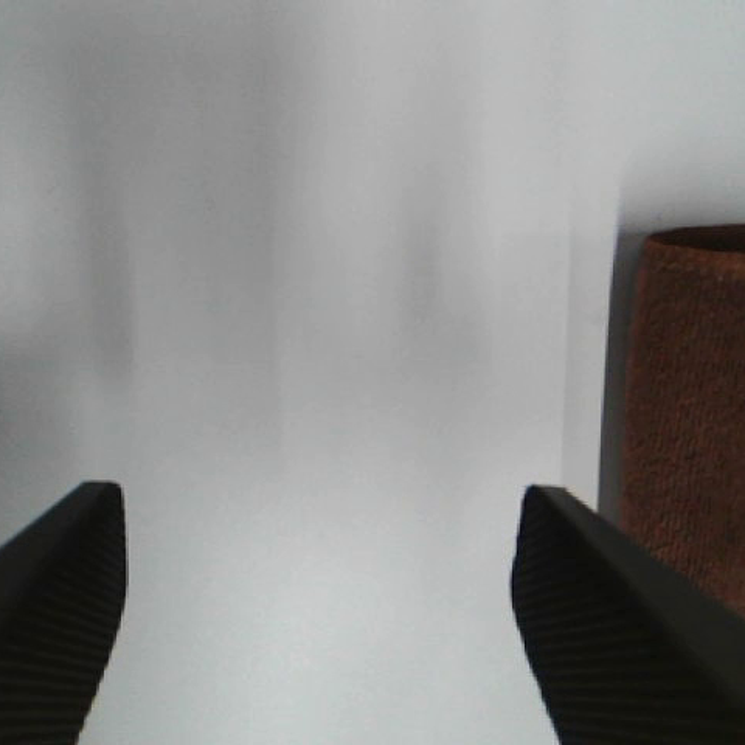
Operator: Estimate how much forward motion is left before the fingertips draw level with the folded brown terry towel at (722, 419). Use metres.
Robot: 0.076 m
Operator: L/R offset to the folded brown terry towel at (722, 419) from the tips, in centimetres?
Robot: right 10.4 cm
